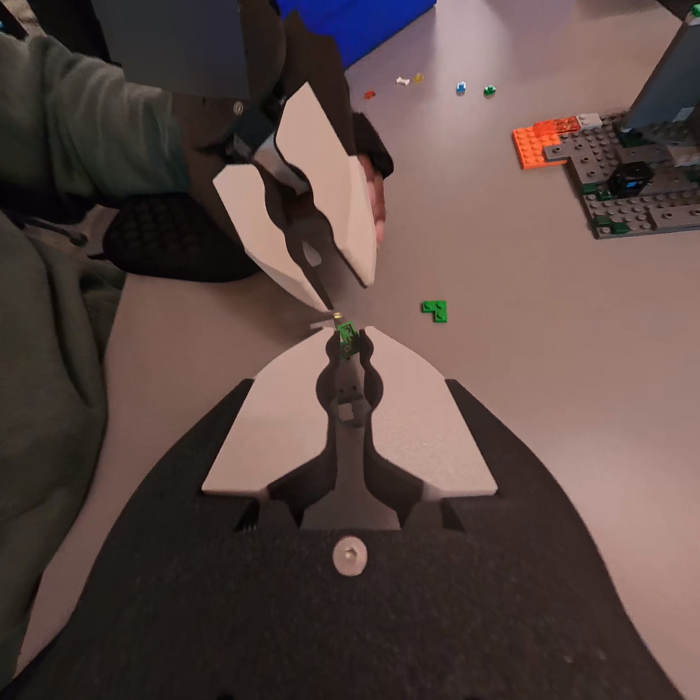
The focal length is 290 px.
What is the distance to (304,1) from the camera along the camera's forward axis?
280mm

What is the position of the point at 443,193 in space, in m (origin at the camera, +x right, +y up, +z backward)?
(0.080, 0.134, -0.250)

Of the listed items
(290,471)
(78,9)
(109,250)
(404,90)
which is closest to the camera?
(290,471)

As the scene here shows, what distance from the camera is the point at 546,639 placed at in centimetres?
4.1

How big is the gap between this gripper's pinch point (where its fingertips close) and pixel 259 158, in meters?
0.11

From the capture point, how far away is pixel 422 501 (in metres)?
0.06

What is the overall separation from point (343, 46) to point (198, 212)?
0.26 meters

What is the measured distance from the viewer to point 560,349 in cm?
18.2

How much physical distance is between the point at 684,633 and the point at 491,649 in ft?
0.56

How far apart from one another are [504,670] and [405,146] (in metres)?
0.34

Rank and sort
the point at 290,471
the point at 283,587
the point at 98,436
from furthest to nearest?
1. the point at 98,436
2. the point at 290,471
3. the point at 283,587

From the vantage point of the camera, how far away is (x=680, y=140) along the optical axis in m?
0.22

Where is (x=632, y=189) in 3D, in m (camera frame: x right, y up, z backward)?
(0.198, 0.113, -0.207)

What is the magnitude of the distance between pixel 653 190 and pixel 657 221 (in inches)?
1.20

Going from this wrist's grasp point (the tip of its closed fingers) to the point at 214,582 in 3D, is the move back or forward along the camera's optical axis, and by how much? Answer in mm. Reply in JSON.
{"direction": "back", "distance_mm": 98}

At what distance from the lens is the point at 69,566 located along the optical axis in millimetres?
180

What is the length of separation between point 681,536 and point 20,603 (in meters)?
0.36

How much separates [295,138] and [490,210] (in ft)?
0.55

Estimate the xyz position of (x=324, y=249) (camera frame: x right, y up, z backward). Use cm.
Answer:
(-2.1, 8.4, -24.7)

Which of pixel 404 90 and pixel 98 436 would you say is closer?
pixel 98 436

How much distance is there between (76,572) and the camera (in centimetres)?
17.8

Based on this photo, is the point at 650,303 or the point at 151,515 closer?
the point at 151,515

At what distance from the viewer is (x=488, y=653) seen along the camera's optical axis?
4.0cm

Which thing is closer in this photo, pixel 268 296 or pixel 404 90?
pixel 268 296

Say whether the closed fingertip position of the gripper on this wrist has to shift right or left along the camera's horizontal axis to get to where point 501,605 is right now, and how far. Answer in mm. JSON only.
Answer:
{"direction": "right", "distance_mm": 23}

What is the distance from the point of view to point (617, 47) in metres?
0.29

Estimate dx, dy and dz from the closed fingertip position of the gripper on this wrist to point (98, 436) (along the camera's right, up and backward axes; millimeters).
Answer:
(-174, -69, -59)
